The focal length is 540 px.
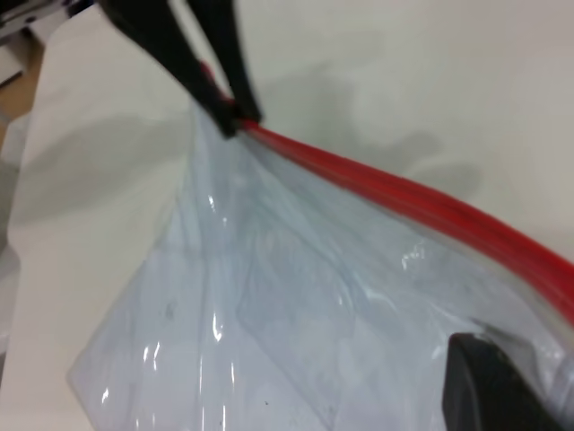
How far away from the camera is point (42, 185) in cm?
52.2

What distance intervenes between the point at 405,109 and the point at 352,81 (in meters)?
0.060

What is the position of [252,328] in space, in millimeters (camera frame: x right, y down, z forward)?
(-14, 52, 263)

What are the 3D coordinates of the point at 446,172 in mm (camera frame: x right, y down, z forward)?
(98, -28, 327)

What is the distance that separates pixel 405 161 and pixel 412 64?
0.305ft

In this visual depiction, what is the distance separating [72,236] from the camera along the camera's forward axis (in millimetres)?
454

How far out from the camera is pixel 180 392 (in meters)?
0.273

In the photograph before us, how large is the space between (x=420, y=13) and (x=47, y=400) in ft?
1.275

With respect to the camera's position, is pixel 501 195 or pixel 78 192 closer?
pixel 501 195

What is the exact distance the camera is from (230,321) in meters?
0.273

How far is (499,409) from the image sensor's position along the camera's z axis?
0.312 ft

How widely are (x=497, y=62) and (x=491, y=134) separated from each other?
0.212 feet

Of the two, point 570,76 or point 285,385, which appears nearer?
point 285,385

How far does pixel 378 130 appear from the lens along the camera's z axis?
14.67 inches

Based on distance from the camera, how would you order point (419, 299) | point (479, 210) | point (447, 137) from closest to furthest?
point (419, 299), point (479, 210), point (447, 137)

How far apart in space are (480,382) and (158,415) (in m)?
0.214

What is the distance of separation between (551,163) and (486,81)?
0.273ft

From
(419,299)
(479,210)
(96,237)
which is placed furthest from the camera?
(96,237)

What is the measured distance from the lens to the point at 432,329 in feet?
0.749

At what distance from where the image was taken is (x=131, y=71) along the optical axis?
1.883ft

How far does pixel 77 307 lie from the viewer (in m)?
0.401

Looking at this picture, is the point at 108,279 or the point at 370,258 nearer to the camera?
the point at 370,258

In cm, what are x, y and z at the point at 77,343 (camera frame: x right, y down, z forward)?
(-14.1, 8.5, 38.0)
